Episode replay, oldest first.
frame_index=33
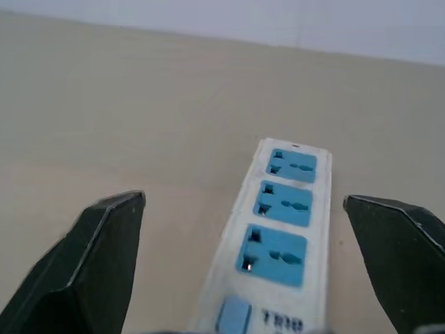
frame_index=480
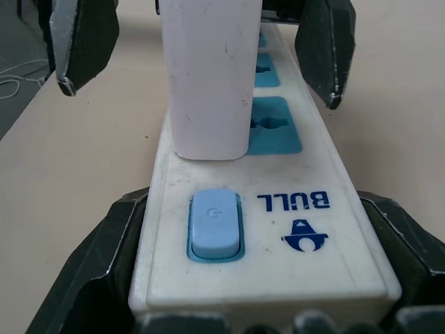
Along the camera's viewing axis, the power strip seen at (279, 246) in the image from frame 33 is 169 millimeters out.
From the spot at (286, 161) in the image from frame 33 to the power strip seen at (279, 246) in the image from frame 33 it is 77 millimeters.
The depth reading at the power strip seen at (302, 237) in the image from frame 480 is 69 millimeters.
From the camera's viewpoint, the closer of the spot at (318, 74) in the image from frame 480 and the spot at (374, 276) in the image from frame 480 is the spot at (374, 276) in the image from frame 480.
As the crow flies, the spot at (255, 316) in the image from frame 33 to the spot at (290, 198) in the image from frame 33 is 80 millimeters.
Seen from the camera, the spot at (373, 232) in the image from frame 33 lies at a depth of 89 millimeters.
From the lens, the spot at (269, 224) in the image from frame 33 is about 181 millimeters away.
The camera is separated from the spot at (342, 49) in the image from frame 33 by 487 millimeters.
